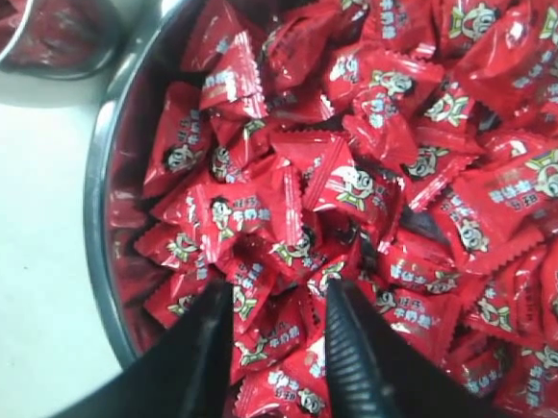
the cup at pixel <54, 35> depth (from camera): 13.5 cm.
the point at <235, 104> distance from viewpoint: 16.0 cm.
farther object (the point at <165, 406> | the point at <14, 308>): The point at <14, 308>.
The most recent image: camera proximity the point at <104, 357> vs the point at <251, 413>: The point at <251, 413>.
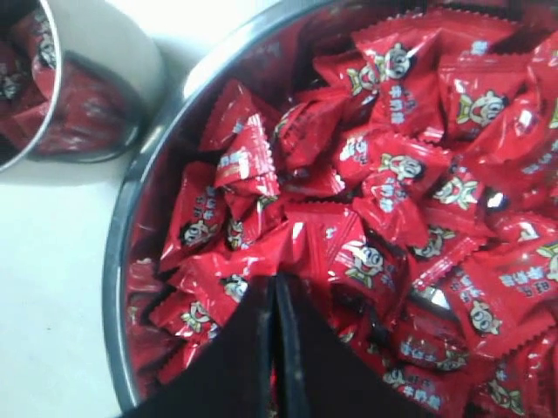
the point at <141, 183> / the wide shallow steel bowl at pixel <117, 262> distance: 3.2 cm.
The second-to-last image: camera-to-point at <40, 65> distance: 13.9 cm.
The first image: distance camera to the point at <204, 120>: 17.9 cm.
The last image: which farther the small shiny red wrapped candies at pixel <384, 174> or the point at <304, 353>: The small shiny red wrapped candies at pixel <384, 174>.
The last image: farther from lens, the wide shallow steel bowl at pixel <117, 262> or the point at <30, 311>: The point at <30, 311>.
